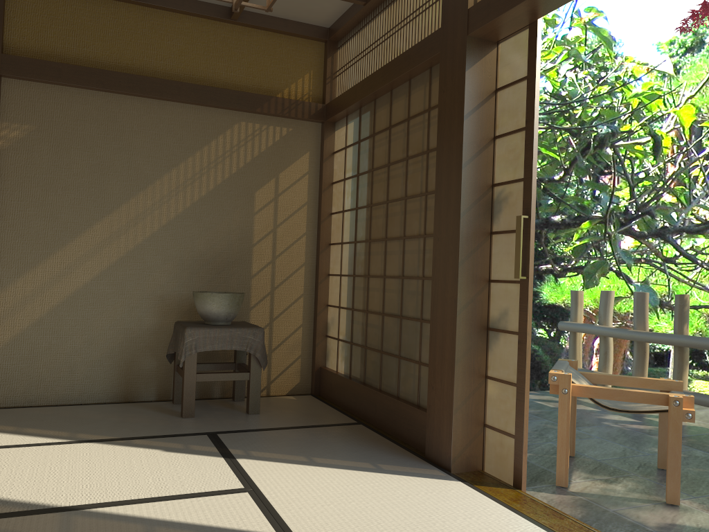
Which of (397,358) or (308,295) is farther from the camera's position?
(308,295)

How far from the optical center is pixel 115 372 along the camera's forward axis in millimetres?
4443

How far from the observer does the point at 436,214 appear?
3.34 meters

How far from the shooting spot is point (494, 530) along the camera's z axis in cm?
239

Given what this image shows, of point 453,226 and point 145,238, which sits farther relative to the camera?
point 145,238

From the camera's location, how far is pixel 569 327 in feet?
19.9

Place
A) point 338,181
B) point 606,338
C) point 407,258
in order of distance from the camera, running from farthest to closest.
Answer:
1. point 606,338
2. point 338,181
3. point 407,258

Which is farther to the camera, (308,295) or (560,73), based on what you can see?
(560,73)

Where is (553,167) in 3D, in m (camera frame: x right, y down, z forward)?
(2.88, -1.42, 8.87)

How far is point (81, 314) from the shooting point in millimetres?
4353

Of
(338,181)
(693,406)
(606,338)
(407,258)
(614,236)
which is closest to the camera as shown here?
(693,406)

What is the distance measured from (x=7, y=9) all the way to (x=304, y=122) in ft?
7.22

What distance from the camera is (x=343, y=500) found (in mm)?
2647

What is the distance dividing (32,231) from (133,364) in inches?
46.0

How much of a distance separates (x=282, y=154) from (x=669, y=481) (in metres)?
3.47

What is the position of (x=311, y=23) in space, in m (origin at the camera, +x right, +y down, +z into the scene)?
(-0.34, -1.96, 4.95)

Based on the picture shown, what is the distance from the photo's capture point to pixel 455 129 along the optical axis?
10.5 feet

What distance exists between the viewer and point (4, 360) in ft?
13.7

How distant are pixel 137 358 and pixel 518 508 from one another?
2.98 metres

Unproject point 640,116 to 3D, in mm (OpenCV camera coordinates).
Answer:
(3860, -2011, 8278)

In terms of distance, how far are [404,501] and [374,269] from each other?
1869 mm

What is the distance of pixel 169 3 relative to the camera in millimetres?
4527

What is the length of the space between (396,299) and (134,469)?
1.81 m
